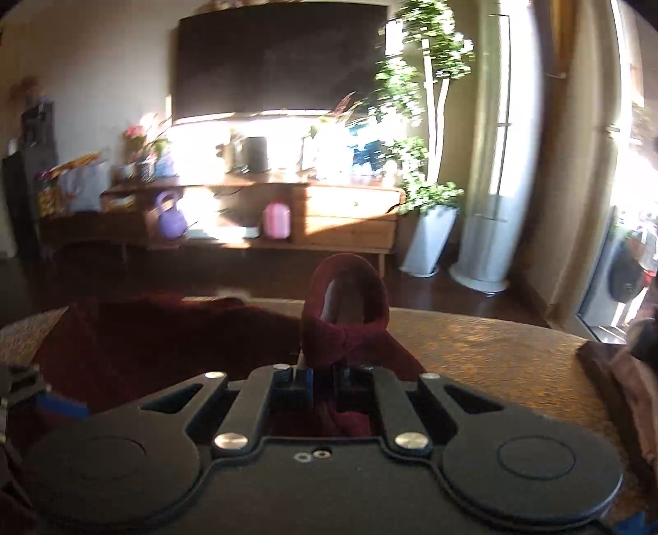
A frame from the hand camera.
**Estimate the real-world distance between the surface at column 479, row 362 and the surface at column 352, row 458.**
Close to 0.34 metres.

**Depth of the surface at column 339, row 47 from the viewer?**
It's roughly 1.27 metres from the lens.

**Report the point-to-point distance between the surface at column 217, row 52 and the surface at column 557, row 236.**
Best guess: 2.05 metres.

